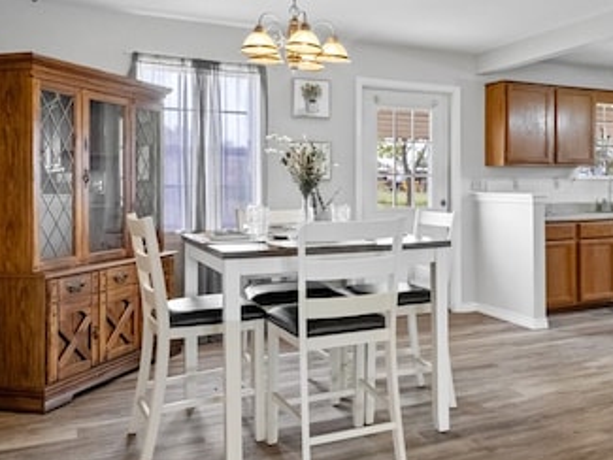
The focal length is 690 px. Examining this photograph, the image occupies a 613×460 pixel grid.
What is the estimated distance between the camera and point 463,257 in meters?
6.16

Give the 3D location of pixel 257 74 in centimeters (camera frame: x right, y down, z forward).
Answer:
(-37, -121, 542)

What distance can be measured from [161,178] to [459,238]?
2.69 m

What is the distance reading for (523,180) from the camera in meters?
6.45

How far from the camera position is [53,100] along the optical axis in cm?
401

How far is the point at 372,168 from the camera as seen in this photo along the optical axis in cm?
588

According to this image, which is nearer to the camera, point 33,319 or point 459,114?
point 33,319

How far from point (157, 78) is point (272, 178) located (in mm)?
1111

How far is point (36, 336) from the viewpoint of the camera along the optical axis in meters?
3.85

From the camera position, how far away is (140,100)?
15.3 ft

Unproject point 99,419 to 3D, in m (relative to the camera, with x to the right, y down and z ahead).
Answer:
(-1.00, 0.94, 3.71)

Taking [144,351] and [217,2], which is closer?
[144,351]

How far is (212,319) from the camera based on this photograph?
3.20 m

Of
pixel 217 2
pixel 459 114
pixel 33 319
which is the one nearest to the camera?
pixel 33 319

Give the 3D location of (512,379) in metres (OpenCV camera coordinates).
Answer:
(1.23, 0.90, 4.02)

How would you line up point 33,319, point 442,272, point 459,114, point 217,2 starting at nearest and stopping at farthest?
point 442,272 < point 33,319 < point 217,2 < point 459,114

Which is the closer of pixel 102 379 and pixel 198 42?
pixel 102 379

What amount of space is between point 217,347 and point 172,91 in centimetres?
189

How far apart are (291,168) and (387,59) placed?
273cm

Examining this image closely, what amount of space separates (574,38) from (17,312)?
13.2 feet

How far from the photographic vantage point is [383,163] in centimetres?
594

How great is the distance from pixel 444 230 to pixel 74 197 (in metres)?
2.13

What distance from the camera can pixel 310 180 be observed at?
3.45 m
